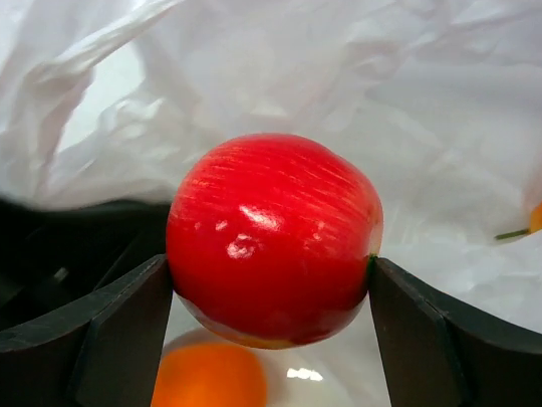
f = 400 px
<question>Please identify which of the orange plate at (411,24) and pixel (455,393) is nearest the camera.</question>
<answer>No orange plate in view, so I can't say.</answer>
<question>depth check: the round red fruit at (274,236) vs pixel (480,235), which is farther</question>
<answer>Pixel (480,235), by depth.</answer>
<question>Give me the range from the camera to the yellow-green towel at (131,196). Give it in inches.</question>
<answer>I can't find the yellow-green towel in this picture.</answer>
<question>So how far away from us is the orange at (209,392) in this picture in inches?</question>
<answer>Roughly 9.1 inches.</answer>
